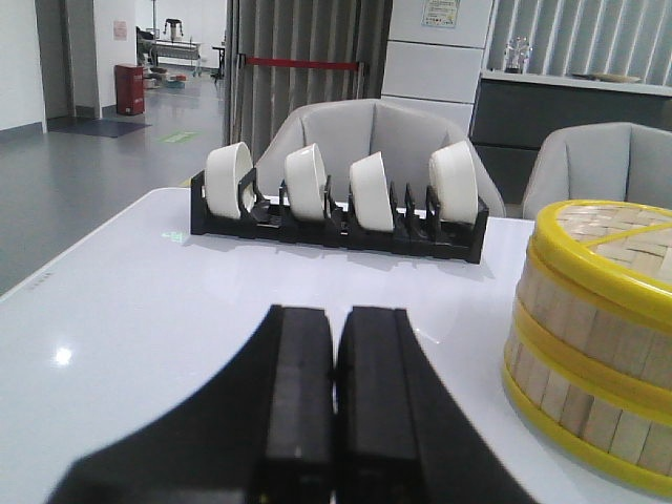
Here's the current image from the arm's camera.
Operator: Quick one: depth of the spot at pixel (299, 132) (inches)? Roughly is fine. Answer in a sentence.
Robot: In camera coordinates, the spot at pixel (299, 132) has a depth of 40 in.
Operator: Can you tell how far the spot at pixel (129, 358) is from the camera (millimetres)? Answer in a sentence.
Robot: The spot at pixel (129, 358) lies at roughly 435 mm from the camera.
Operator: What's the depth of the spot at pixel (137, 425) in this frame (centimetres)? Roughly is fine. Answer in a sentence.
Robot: Relative to the camera, the spot at pixel (137, 425) sits at a depth of 36 cm.
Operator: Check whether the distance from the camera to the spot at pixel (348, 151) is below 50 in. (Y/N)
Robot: Y
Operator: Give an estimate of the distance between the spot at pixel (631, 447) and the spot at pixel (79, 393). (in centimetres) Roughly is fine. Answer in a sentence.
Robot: A straight line from the spot at pixel (631, 447) to the spot at pixel (79, 393) would be 39 cm long.
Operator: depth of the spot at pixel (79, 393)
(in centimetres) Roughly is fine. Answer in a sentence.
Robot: Relative to the camera, the spot at pixel (79, 393) sits at a depth of 39 cm.
